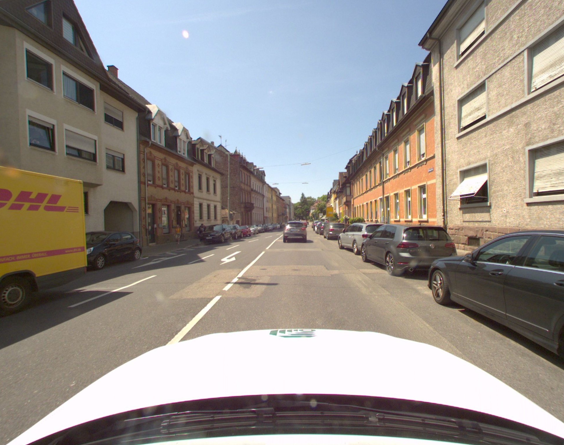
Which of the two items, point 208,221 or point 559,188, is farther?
point 208,221

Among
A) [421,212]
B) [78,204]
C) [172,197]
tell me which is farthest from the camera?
[172,197]

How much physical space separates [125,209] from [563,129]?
894 inches

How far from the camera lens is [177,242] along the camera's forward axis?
24.8m

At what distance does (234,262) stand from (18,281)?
6305mm

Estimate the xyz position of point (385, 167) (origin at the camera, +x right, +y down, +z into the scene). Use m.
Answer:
(8.63, -4.52, 23.50)

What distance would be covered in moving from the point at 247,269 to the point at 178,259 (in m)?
5.35

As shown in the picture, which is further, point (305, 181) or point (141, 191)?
point (305, 181)

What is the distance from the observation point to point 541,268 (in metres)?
3.07

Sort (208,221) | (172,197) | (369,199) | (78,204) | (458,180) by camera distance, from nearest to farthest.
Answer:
(78,204) < (458,180) < (172,197) < (369,199) < (208,221)

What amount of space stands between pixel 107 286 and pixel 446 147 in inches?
563

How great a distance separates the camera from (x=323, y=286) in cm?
660

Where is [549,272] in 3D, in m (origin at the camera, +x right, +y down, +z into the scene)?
(2.81, 0.52, 2.91)

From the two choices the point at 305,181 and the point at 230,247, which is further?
the point at 305,181

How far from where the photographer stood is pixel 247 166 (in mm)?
56413

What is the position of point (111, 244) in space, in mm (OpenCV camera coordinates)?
(-6914, 902, 11671)

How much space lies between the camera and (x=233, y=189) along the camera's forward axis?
4872 cm

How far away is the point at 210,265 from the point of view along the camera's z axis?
1043 cm

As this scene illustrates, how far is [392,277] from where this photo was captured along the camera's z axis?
24.0 ft

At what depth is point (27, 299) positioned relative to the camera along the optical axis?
558 centimetres

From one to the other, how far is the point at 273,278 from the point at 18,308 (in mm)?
5127

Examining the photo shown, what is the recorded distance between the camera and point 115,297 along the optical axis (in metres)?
6.29

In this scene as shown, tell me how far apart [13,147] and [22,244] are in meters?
9.09
